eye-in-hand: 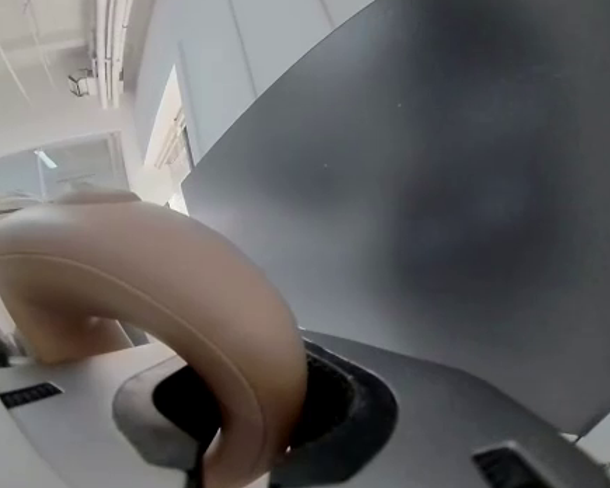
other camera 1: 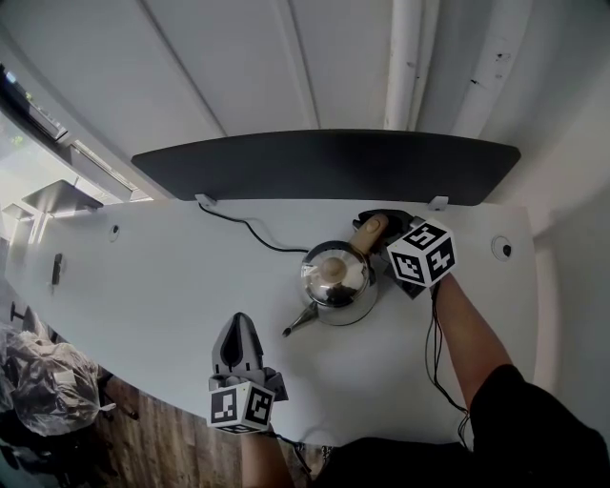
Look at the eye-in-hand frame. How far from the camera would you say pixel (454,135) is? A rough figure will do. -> Approx. 8 cm
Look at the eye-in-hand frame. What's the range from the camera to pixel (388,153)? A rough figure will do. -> Approx. 10 cm
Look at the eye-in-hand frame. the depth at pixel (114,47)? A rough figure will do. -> Approx. 97 cm
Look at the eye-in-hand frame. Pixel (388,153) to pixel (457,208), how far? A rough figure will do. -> Approx. 4 cm
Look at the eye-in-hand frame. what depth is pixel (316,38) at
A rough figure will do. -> Approx. 34 cm
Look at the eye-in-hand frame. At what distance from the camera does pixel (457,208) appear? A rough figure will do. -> Approx. 9 cm
